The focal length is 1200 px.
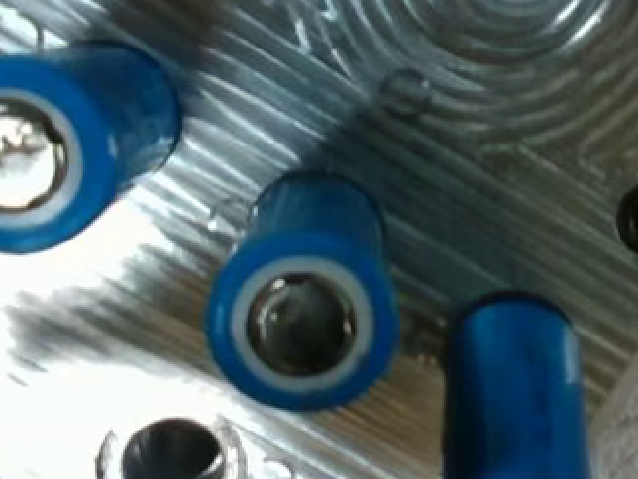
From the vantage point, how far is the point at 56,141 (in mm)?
113

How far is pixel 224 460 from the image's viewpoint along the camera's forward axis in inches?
6.38

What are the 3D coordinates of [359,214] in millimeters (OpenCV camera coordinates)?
(5, -3, 140)

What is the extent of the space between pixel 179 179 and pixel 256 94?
15 mm

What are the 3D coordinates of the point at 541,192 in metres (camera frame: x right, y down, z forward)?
(0.029, -0.006, 0.158)

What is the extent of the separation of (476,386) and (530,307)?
0.074ft

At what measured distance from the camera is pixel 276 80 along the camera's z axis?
15.5 centimetres

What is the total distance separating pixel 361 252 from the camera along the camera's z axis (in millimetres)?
116

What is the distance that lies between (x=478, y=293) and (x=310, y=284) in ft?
0.167

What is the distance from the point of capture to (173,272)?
0.159 meters

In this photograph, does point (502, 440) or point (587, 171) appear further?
point (587, 171)

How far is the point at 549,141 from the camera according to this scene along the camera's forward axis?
15.6cm

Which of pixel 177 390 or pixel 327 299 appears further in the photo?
pixel 177 390

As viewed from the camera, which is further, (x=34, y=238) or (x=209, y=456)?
(x=209, y=456)

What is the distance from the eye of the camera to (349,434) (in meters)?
0.161

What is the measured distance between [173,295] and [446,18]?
5.0cm

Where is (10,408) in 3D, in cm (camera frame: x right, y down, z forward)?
(-4.0, 2.2, 16.3)

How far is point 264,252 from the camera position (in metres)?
0.114

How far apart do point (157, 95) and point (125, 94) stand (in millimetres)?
19

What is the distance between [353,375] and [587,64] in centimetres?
6.2

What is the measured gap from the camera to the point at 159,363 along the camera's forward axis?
0.161m
